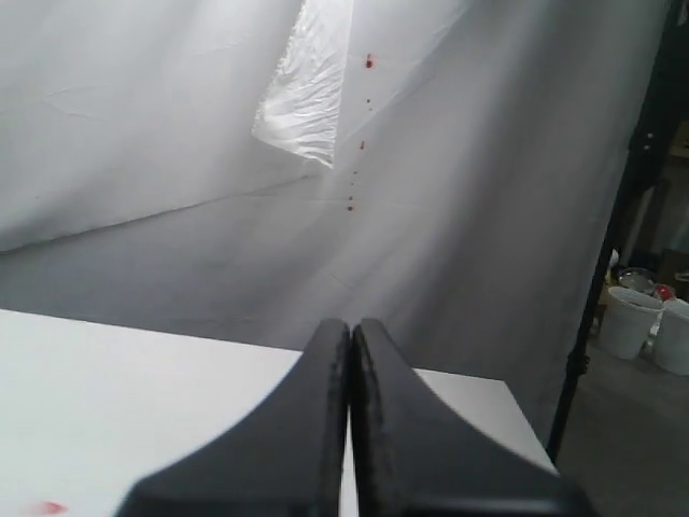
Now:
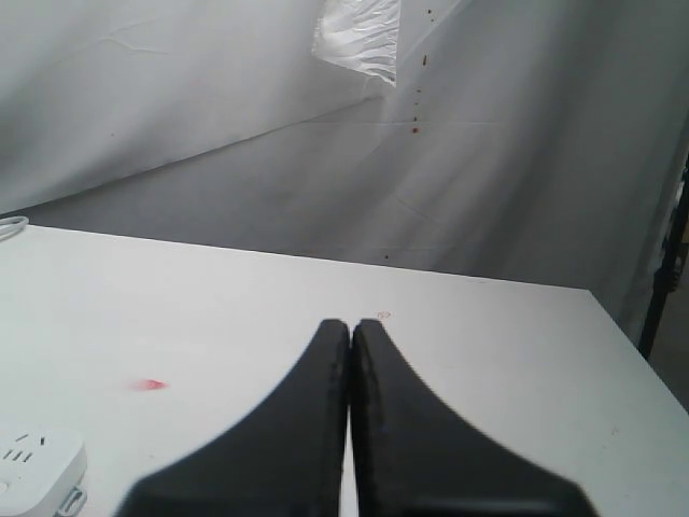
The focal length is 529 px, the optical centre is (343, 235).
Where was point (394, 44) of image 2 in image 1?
[333, 130]
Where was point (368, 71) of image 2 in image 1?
[306, 154]
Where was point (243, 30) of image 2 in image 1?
[184, 104]
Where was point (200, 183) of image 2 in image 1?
[128, 250]
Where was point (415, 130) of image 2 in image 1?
[350, 208]
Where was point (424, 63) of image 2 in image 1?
[362, 147]
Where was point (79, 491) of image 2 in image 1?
out of view
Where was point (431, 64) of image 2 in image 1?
[368, 148]
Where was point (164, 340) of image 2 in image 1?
[69, 449]
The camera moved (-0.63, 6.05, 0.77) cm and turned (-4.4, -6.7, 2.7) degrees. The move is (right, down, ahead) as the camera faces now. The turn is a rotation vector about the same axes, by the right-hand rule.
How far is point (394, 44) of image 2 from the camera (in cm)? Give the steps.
Same point in image 1: (333, 130)
Lens distortion: small
With the camera's turn undone = (333, 130) rotated by (4.4, 6.7, -2.7) degrees = (389, 86)
Disparity in y = 86 - 44 = 42 px
Pixels from centre = 86 - 235 = -149 px
Depth = (focal length * move down - pixels from centre * move ahead) / disparity = (529 * 6.05 - (-149) * 0.77) / 42 = (3200.45 - (-114.73)) / 42 = 3315.18 / 42 = 78.9 cm
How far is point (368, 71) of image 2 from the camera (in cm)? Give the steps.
Same point in image 1: (306, 154)
Lens distortion: small
With the camera's turn undone = (306, 154) rotated by (4.4, 6.7, -2.7) degrees = (363, 112)
Disparity in y = 112 - 71 = 41 px
Pixels from centre = 112 - 235 = -123 px
Depth = (focal length * move down - pixels from centre * move ahead) / disparity = (529 * 6.05 - (-123) * 0.77) / 41 = (3200.45 - (-94.71)) / 41 = 3295.16 / 41 = 80.4 cm
